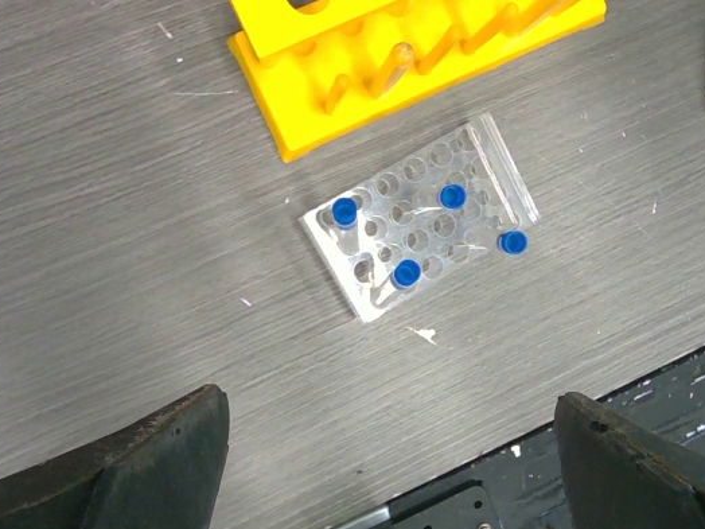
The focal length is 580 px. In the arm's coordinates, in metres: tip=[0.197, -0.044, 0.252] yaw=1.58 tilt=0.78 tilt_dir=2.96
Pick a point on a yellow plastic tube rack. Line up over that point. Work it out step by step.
Yellow plastic tube rack: at (342, 59)
Where the gripper would land: (326, 312)
Gap right in the image: about 0.009 m
Gap up in the image: about 0.154 m
Image right, in the arm's axes = (cos(yaw), sin(yaw)) = (cos(1.58), sin(1.58)) = (-0.009, 1.000)
Image up, in the arm's axes = (-sin(yaw), cos(yaw)) = (-1.000, -0.009)
Move = gap right * image right + gap up * image up = 0.009 * (-0.009, 1.000) + 0.154 * (-1.000, -0.009) = (-0.154, 0.008) m
Target = tip + move = (0.197, -0.044) + (-0.154, 0.008) = (0.043, -0.036) m
Distance to move = sqrt((-0.154)^2 + 0.008^2) = 0.154 m
Lined up before moving (within 0.02 m)? 0.154 >= 0.02, so no
